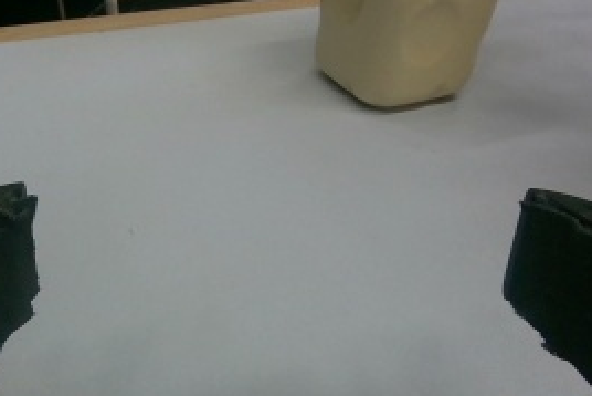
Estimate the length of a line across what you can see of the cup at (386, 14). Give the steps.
Real span ≈ 9.8 cm
Edge pixels: (321, 14), (491, 14)
Span in the image = 491 - 321 = 170 px
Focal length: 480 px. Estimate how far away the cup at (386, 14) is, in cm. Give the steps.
Depth = focal length × real span / span in the image = 480 × 9.8 / 170 = 27.7 cm
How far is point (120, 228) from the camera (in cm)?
21.4
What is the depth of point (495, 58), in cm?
36.8
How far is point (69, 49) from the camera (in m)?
0.372
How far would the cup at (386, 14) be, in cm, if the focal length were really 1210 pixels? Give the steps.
Depth = focal length × real span / span in the image = 1210 × 9.8 / 170 = 69.8 cm
